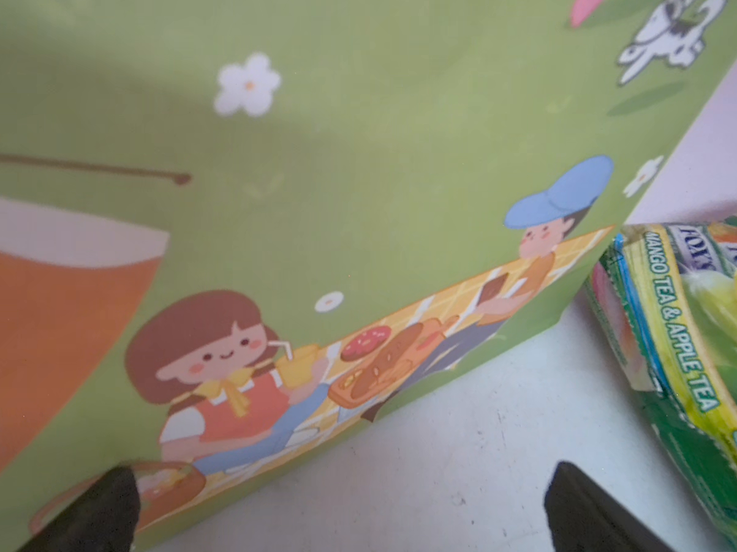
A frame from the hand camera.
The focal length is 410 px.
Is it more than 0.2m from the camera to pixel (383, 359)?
No
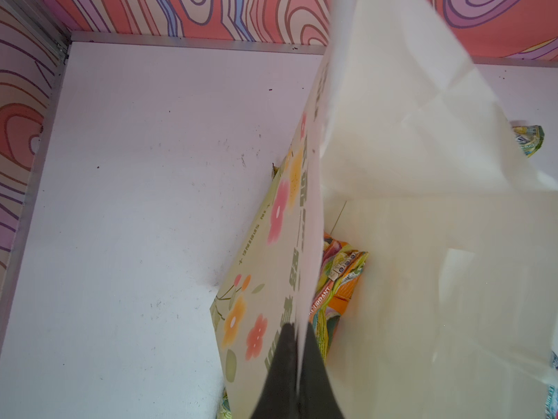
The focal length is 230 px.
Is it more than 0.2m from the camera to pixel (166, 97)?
Yes
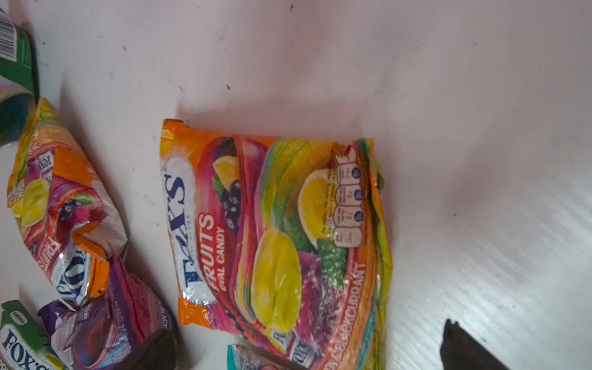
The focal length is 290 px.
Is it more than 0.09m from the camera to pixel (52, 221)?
Yes
